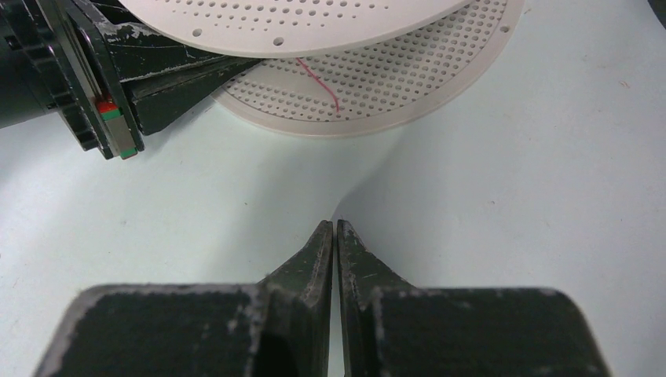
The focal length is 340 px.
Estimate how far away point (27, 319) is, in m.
0.165
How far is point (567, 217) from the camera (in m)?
0.139
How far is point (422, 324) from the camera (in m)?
0.032
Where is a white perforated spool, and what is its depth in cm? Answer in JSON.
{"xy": [394, 78], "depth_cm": 17.1}
